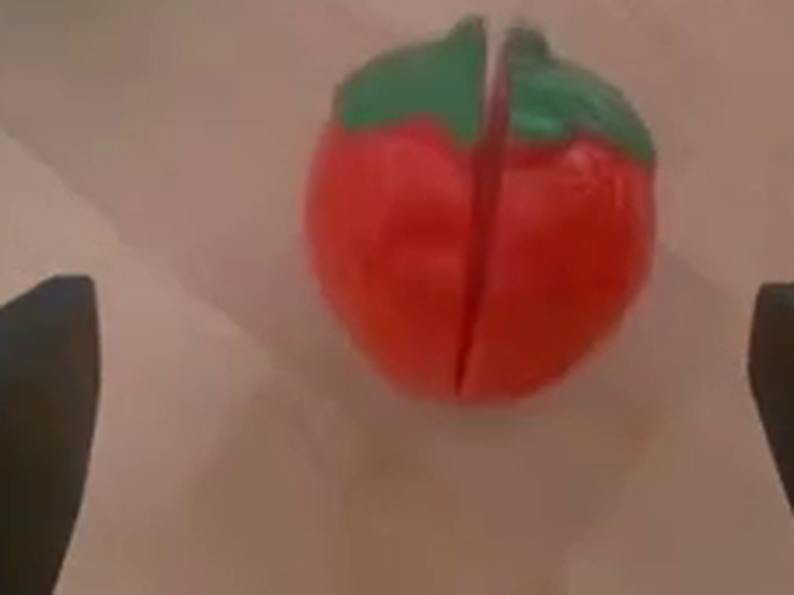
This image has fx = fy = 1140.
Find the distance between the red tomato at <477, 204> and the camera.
Roughly 129 millimetres.

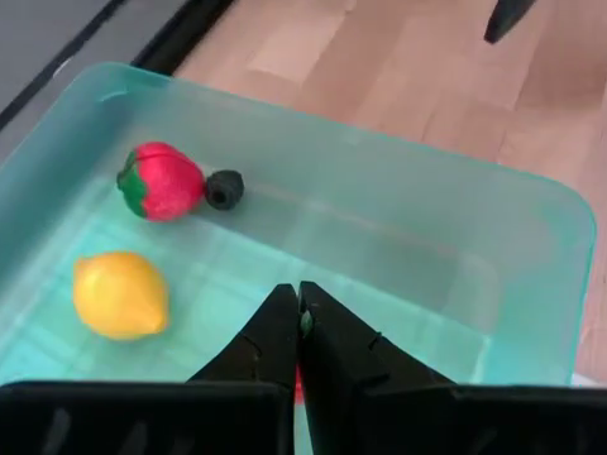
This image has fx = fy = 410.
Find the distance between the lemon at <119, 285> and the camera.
Roughly 192 millimetres.

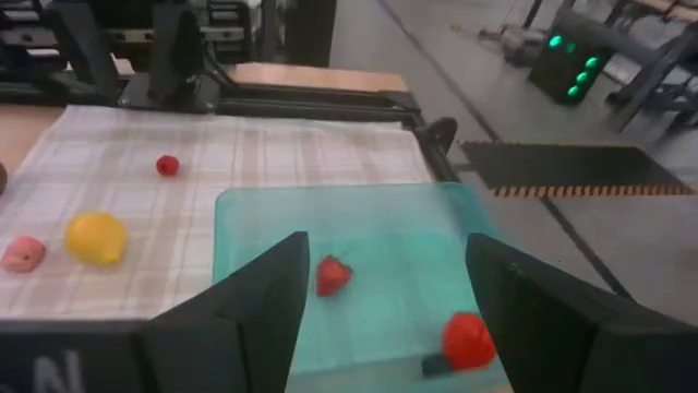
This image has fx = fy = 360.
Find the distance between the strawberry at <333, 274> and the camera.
Roughly 318 millimetres.

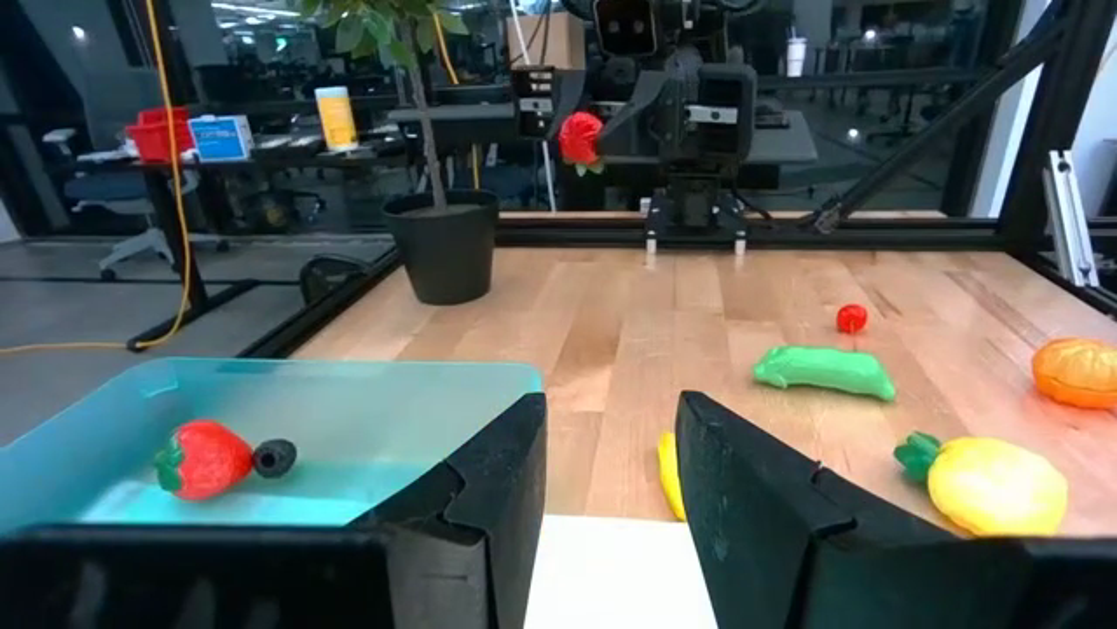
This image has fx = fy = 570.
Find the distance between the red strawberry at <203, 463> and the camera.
Roughly 313 millimetres.

